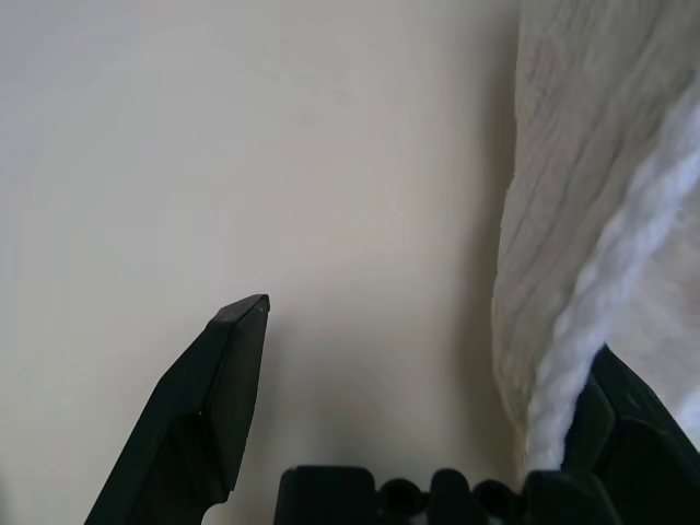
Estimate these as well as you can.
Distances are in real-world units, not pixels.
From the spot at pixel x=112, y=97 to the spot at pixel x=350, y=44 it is 6.0 inches.
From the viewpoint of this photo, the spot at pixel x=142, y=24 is 12.2 inches away.
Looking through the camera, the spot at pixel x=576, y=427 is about 3.2 inches away.
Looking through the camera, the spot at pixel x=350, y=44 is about 10.7 inches away.
